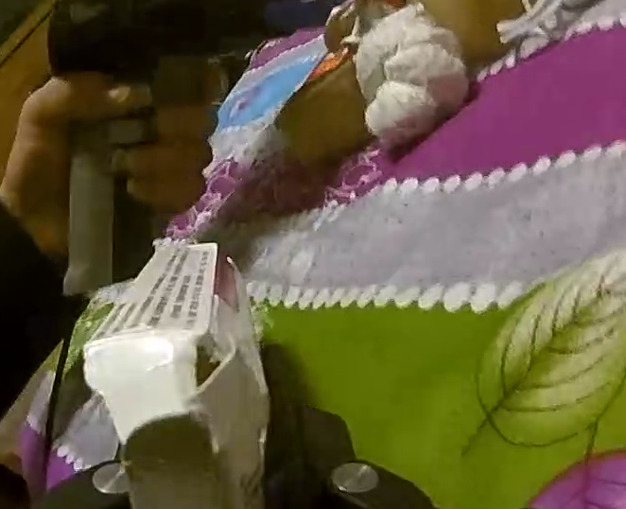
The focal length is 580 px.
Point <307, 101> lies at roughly 10 in from the camera.
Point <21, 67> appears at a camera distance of 36 in.
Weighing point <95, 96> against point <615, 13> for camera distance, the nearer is point <615, 13>.
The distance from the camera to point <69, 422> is 12 in.
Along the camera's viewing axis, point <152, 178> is 10 in out.
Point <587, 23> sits 7 in from the camera.
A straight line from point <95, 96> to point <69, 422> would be 7 in long.
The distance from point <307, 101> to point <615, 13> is 6 in.
